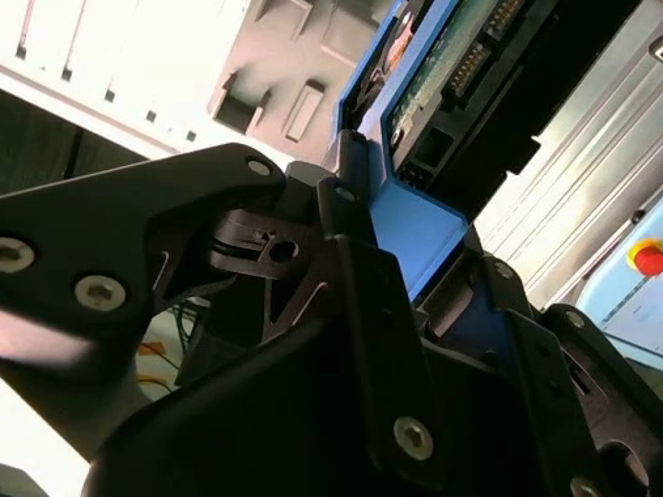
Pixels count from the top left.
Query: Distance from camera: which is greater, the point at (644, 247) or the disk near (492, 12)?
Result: The point at (644, 247).
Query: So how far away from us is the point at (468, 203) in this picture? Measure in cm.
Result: 13.5 centimetres.
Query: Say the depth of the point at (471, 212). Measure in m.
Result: 0.137 metres.
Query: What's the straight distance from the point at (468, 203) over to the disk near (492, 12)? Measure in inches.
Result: 1.9 inches.
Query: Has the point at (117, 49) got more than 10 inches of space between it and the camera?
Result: Yes.
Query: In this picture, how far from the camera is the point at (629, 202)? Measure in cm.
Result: 51.9 centimetres.
